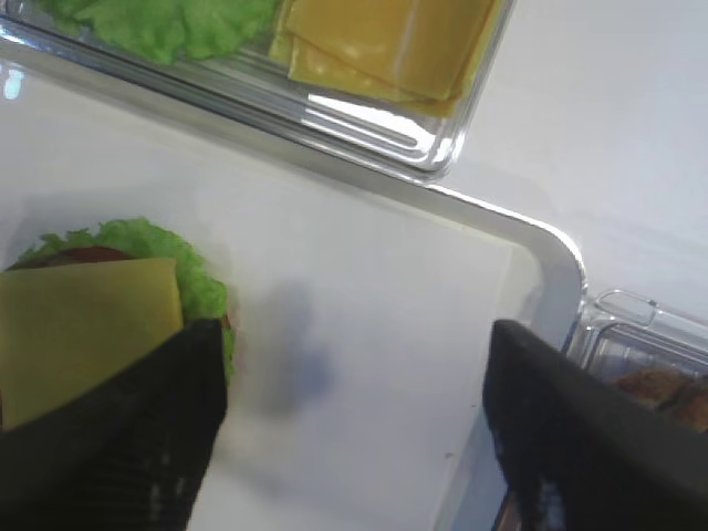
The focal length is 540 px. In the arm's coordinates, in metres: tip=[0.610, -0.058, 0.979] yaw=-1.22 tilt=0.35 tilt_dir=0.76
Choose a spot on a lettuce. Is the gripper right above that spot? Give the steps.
Lettuce: at (138, 238)
Spot straight below the gripper: (396, 300)
Gap right in the image ≈ -0.115 m
Gap up in the image ≈ 0.029 m
Image right, in the arm's axes = (cos(yaw), sin(yaw)) = (cos(-1.22), sin(-1.22)) = (0.344, -0.939)
Image up, in the arm's axes = (-sin(yaw), cos(yaw)) = (0.939, 0.344)
Move = gap right × image right + gap up × image up = -0.115 × (0.344, -0.939) + 0.029 × (0.939, 0.344) = (-0.012, 0.118) m
Target = tip + move = (0.610, -0.058) + (-0.012, 0.118) = (0.598, 0.060) m
Length of the move = √((-0.012)² + 0.118²) = 0.119 m
Lined up (within 0.02 m)? 0.119 ≥ 0.02, so no
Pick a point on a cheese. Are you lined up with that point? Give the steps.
Cheese: at (77, 321)
Spot straight below the gripper: (396, 300)
Gap right in the image ≈ -0.130 m
Gap up in the image ≈ -0.005 m
Image right, in the arm's axes = (cos(yaw), sin(yaw)) = (cos(-1.22), sin(-1.22)) = (0.344, -0.939)
Image up, in the arm's axes = (-sin(yaw), cos(yaw)) = (0.939, 0.344)
Move = gap right × image right + gap up × image up = -0.130 × (0.344, -0.939) + (-0.005) × (0.939, 0.344) = (-0.049, 0.120) m
Target = tip + move = (0.610, -0.058) + (-0.049, 0.120) = (0.561, 0.062) m
Length of the move = √((-0.049)² + 0.120²) = 0.130 m
Lined up (within 0.02 m)? 0.130 ≥ 0.02, so no
